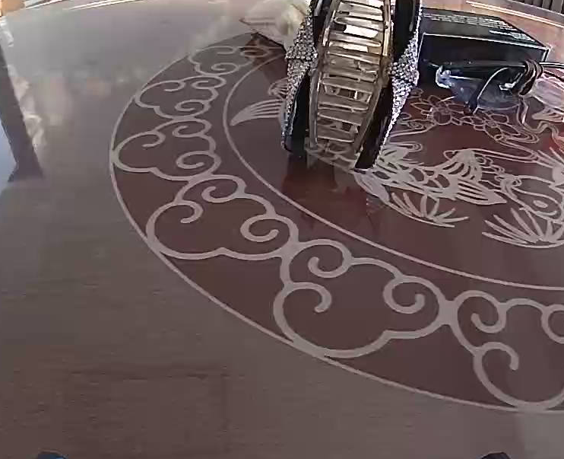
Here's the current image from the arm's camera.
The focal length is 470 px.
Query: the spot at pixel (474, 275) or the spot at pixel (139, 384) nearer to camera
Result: The spot at pixel (139, 384).
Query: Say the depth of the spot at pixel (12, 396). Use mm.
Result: Approximately 122 mm.
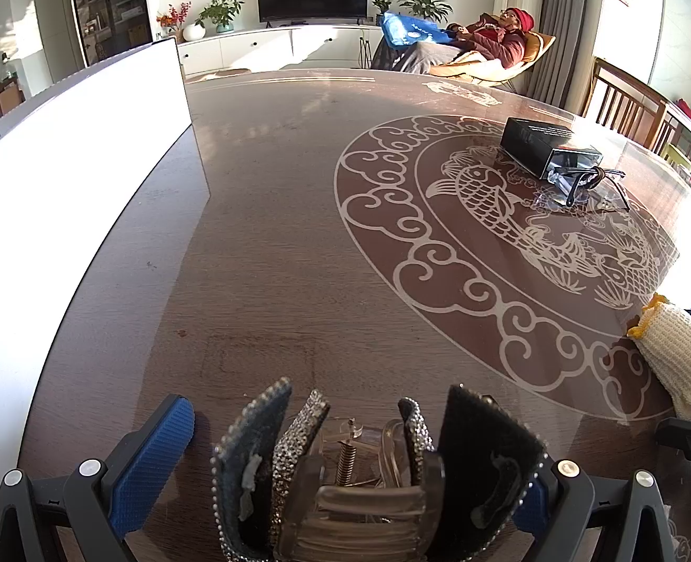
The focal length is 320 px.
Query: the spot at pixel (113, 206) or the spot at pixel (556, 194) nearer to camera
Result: The spot at pixel (113, 206).
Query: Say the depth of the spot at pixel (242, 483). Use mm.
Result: Approximately 57 mm.
